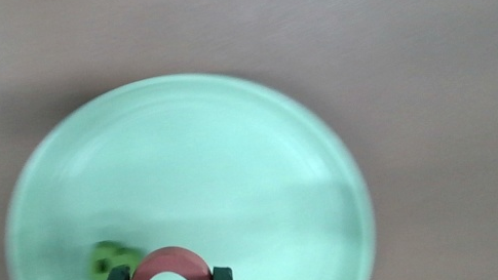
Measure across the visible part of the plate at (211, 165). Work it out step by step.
Actual size ≈ 19.3 cm
Opposite edges: (10, 204), (368, 201)
Size in pixels = √((368 - 10)² + (204 - 201)²) = 358 px
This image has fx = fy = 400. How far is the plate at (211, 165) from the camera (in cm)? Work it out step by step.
Distance from the camera = focal length × actual size / size in pixels = 400 × 19.3 / 358 = 21.6 cm
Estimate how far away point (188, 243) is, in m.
0.240
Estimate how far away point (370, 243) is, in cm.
21.4
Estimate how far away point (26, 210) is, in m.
0.219
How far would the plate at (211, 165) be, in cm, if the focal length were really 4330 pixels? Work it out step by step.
Distance from the camera = focal length × actual size / size in pixels = 4330 × 19.3 / 358 = 233.4 cm
